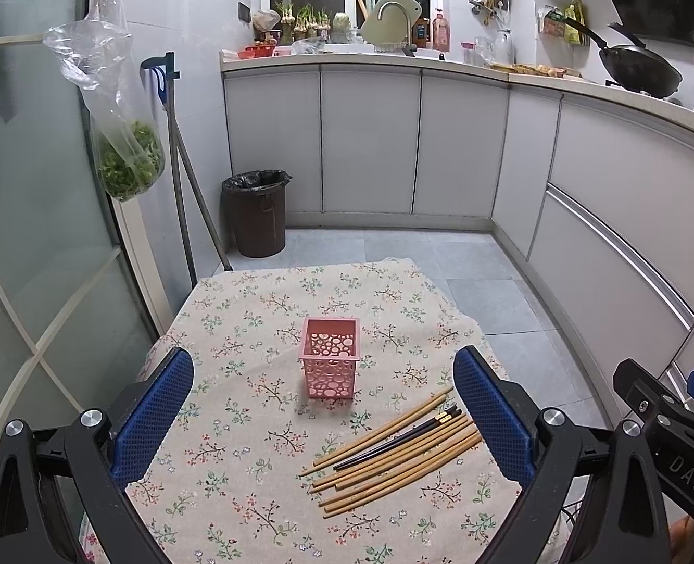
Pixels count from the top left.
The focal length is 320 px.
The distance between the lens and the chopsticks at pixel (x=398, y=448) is 0.389m.
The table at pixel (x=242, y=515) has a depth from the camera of 0.298m.
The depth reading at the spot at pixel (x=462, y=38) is 1.346m.
